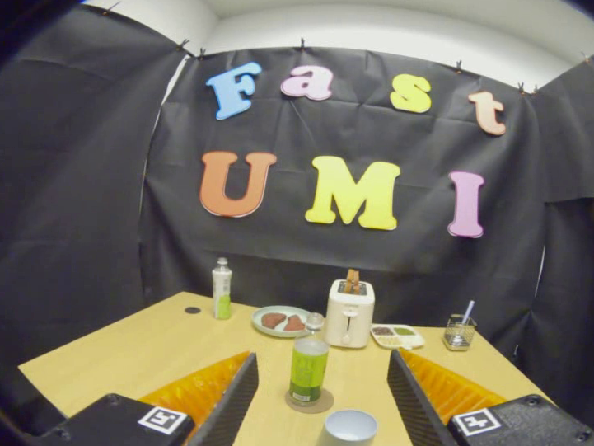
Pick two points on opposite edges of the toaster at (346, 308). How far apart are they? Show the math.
Physical size ≈ 12.2 cm
Endpoints: (327, 306), (373, 312)
Size in pixels = √((373 − 327)² + (312 − 306)²) = 46 px
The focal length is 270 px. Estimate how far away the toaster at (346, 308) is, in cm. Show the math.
Depth = focal length × physical size / size in pixels = 270 × 12.2 / 46 = 71.6 cm
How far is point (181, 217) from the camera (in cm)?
95.0
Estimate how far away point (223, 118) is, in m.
0.961
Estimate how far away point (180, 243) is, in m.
0.957
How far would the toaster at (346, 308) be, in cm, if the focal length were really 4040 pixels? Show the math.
Depth = focal length × physical size / size in pixels = 4040 × 12.2 / 46 = 1071.5 cm
